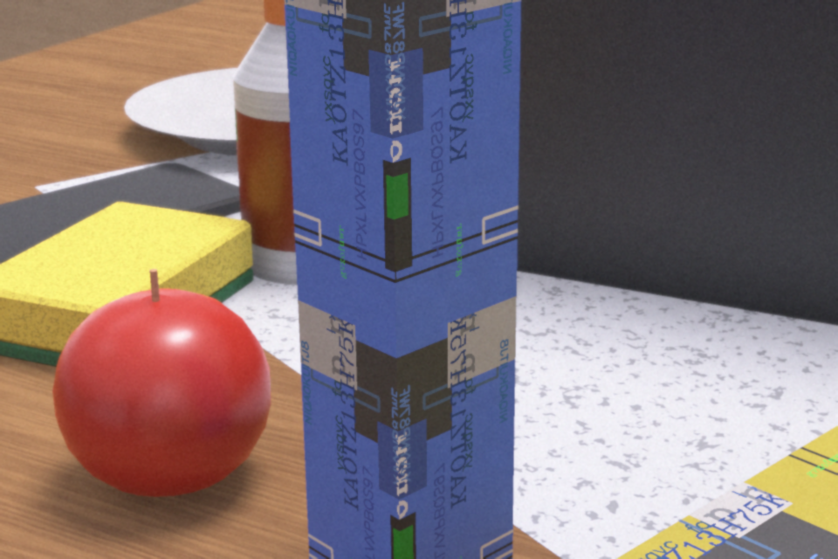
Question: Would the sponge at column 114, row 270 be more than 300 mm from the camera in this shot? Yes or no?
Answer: yes

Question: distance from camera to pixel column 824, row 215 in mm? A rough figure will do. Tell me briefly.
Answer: 585 mm.

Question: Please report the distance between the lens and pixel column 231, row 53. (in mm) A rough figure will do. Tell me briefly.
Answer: 1029 mm.

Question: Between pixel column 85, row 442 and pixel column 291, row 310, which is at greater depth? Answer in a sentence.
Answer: Pixel column 291, row 310 is the farther one.

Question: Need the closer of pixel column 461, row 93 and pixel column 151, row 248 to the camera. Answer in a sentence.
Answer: Pixel column 461, row 93 is in front.

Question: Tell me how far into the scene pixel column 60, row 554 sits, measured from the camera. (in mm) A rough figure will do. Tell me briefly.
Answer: Around 450 mm.

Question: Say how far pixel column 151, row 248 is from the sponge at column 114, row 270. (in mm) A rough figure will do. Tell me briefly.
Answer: Around 26 mm.

